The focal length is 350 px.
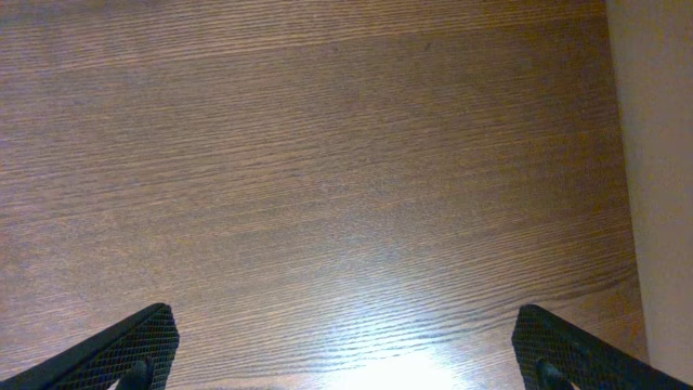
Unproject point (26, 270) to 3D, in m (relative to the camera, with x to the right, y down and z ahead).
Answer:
(-0.228, 0.055, 0.250)

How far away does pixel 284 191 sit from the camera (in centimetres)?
28.4

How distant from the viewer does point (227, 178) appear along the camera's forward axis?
0.275m

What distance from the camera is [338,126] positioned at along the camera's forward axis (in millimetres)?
291

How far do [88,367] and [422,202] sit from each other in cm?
27.0

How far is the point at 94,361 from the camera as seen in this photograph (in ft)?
0.216

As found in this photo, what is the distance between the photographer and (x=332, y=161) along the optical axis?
0.291 meters

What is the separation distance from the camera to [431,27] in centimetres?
30.5

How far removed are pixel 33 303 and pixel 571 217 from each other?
0.456 m

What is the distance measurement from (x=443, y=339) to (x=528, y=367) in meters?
0.246

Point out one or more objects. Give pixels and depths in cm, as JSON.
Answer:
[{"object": "pale strip", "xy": [655, 163], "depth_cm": 32.3}]

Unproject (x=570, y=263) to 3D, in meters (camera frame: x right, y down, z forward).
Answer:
(0.220, 0.068, 0.338)

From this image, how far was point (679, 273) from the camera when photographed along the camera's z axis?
32.3 cm

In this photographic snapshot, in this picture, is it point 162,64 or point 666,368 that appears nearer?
point 162,64

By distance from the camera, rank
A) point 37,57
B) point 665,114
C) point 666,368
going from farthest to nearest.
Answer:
point 666,368 > point 665,114 > point 37,57

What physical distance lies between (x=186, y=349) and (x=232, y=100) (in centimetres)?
19.8

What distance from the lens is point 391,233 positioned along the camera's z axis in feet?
0.990
